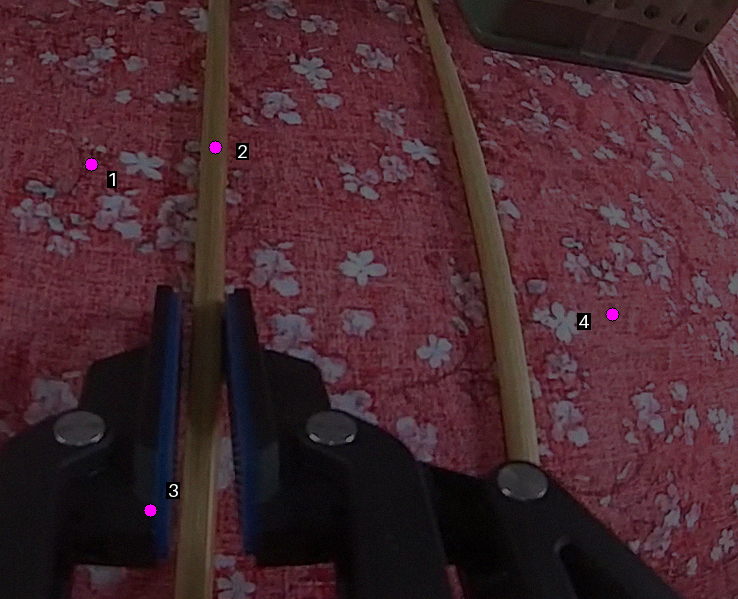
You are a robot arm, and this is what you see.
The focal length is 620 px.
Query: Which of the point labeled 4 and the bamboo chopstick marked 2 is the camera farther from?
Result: the point labeled 4
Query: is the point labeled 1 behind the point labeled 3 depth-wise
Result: yes
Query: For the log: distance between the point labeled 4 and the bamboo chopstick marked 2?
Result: 12.2 cm
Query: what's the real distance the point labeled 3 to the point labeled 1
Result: 10.4 cm
